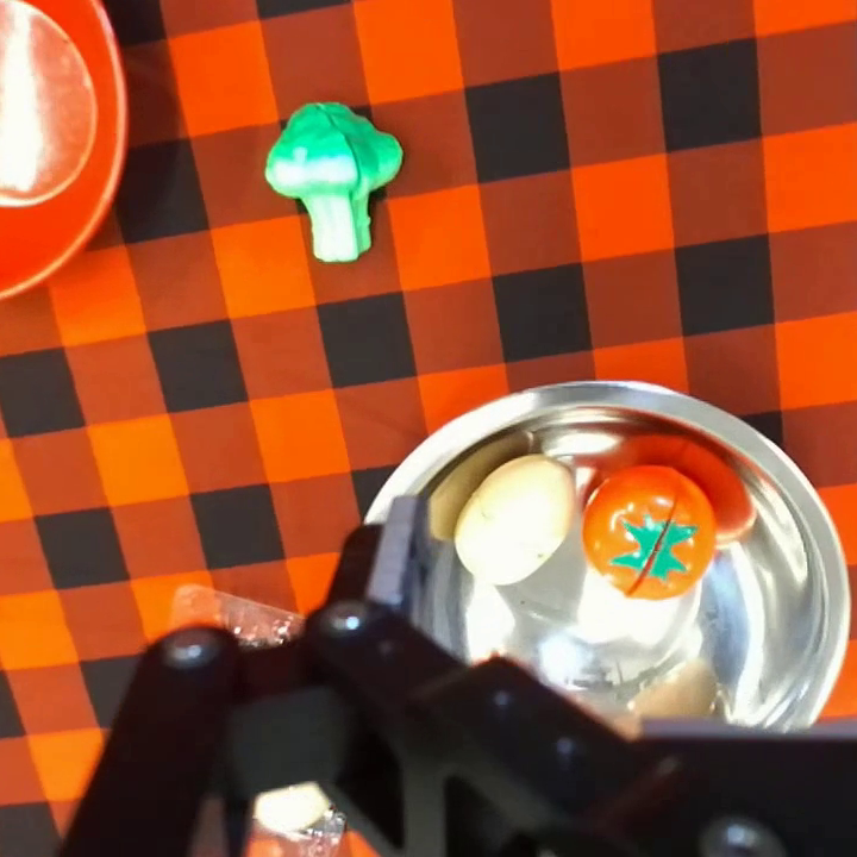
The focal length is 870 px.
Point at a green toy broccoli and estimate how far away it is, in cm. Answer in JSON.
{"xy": [335, 180], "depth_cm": 33.1}
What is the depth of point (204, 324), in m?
0.402
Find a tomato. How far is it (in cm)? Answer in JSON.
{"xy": [649, 532], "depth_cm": 36.9}
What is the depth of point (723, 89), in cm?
36.3
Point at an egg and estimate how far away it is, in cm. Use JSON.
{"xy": [517, 521], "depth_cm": 38.0}
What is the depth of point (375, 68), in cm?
36.9
